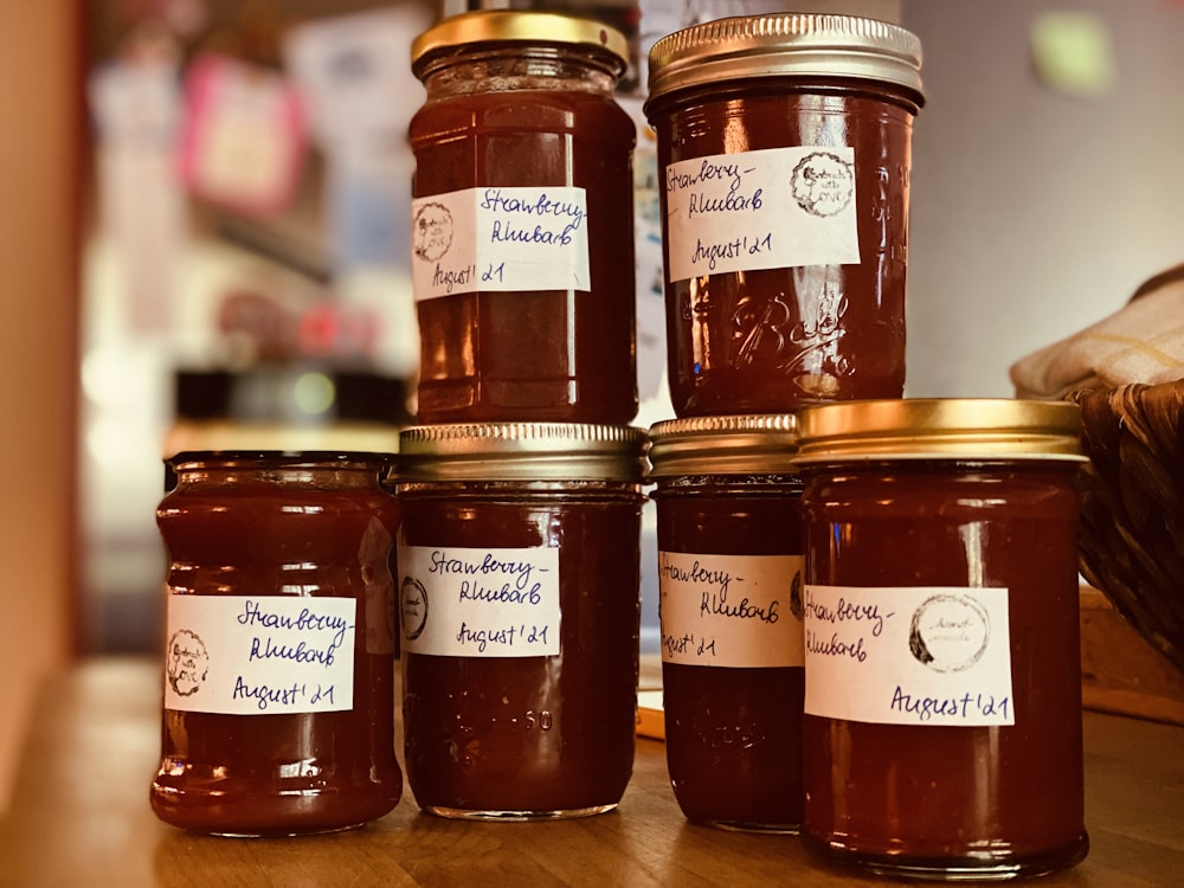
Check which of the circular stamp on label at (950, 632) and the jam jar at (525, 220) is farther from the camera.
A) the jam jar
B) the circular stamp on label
A) the jam jar
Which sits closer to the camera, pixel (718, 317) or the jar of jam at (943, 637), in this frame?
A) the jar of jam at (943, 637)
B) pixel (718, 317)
A) the jar of jam at (943, 637)
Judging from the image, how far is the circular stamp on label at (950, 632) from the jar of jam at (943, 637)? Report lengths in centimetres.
0.2 cm
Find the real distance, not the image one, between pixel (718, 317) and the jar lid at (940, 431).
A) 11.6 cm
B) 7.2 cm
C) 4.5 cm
A) 11.6 cm
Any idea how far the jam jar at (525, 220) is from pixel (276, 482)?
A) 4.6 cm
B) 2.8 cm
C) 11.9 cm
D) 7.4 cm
C) 11.9 cm
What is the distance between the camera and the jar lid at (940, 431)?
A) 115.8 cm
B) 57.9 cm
B) 57.9 cm
